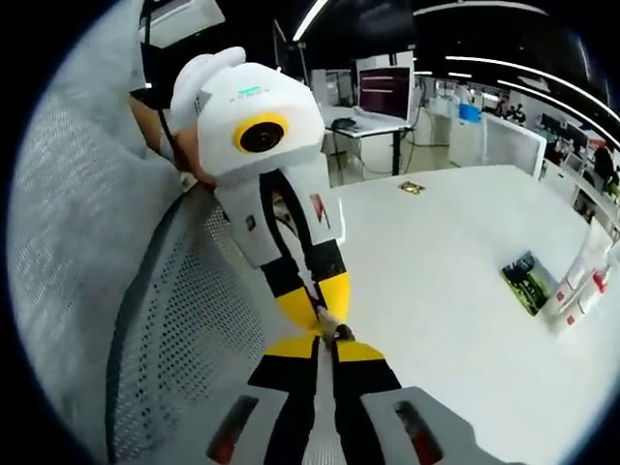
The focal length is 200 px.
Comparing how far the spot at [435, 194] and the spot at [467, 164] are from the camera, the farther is the spot at [467, 164].
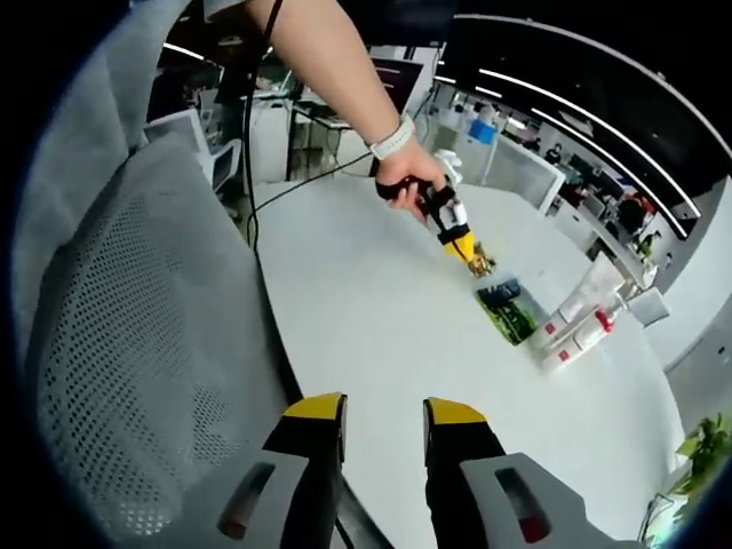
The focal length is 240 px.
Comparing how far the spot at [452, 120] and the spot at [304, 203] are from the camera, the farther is the spot at [452, 120].
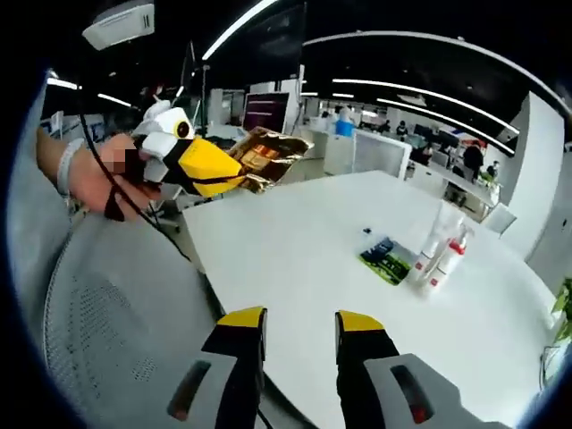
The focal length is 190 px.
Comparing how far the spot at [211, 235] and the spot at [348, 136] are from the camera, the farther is the spot at [348, 136].
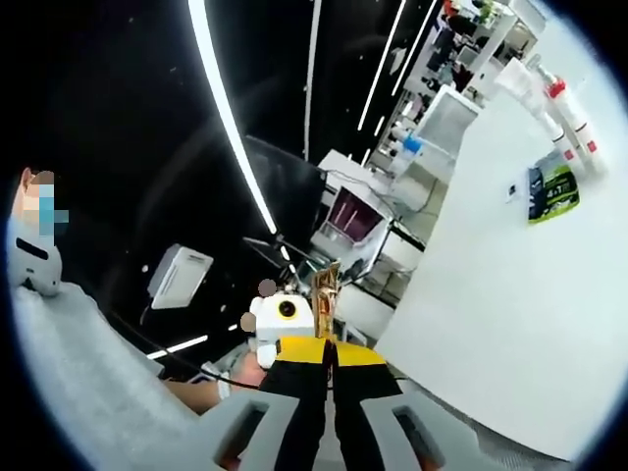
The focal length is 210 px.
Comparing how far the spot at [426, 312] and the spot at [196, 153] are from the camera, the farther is the spot at [196, 153].
